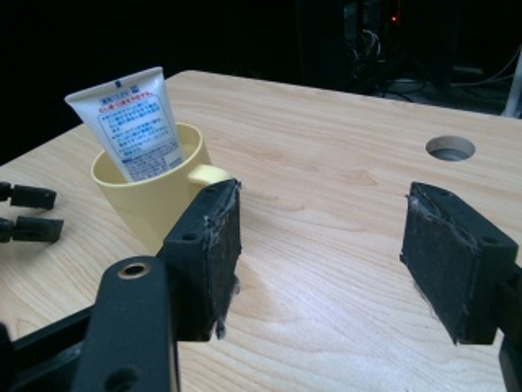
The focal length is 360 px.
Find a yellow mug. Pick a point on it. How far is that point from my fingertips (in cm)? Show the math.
Where the fingertips would meet: pixel (322, 216), depth ~ 11.2 cm
Yellow mug: pixel (149, 201), depth ~ 24.8 cm
Ahead = object depth - fingertip depth = 24.8 - 11.2 = 13.6 cm
Right of the fingertips ~ -11.1 cm
Down from the fingertips ~ -0.2 cm
Total distance = sqrt(ahead**2 + right**2 + down**2) = sqrt(13.6**2 + (-11.1)**2 + (-0.2)**2) = 17.6 cm
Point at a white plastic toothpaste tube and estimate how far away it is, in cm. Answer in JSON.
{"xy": [121, 108], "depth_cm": 23.5}
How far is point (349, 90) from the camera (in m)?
1.711
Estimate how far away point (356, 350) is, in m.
0.232
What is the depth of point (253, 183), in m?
0.387
